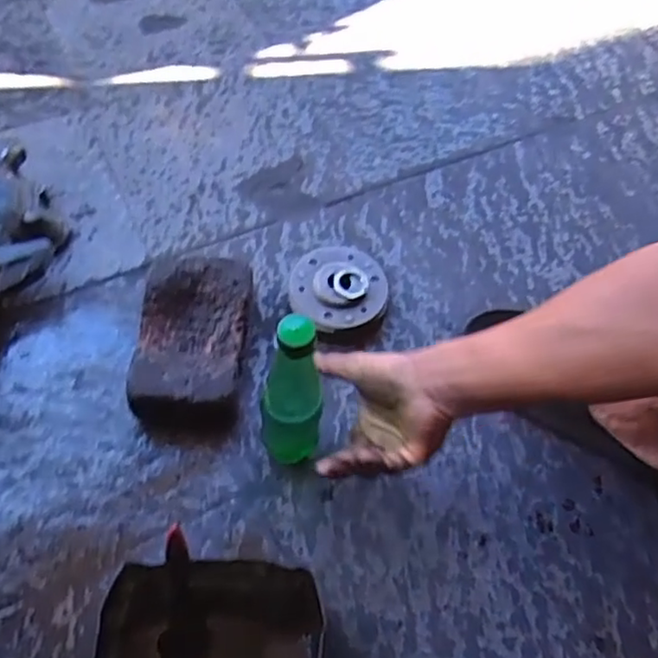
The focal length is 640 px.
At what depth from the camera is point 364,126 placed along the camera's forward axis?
0.896m

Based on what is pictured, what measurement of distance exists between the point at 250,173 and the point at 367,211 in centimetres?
16.5

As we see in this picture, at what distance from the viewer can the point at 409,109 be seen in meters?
0.915

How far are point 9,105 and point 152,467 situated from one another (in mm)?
573

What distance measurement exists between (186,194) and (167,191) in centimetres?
2.5

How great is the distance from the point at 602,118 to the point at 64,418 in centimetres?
83.1

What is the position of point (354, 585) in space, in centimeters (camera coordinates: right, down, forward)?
(2.3, 22.9, 59.0)

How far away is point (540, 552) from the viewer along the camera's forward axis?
2.019ft

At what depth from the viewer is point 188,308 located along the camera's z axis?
68.6 centimetres

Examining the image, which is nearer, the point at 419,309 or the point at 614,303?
the point at 614,303

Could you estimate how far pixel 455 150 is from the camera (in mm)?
881

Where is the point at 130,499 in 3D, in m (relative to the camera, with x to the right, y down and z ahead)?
(-0.187, 0.160, 0.619)

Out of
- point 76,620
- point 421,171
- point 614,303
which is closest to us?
point 614,303

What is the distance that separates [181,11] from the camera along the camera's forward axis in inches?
39.39

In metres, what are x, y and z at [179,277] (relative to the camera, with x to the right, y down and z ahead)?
(-0.159, -0.056, 0.683)

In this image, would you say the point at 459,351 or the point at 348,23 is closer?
the point at 459,351

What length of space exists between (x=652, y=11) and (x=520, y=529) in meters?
1.307

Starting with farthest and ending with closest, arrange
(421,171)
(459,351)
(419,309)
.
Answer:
(421,171), (419,309), (459,351)

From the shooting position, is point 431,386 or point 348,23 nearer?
point 431,386

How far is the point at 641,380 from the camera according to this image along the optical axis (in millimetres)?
422

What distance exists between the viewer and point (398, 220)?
81.1 centimetres

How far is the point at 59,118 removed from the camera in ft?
2.820

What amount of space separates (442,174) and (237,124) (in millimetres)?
292
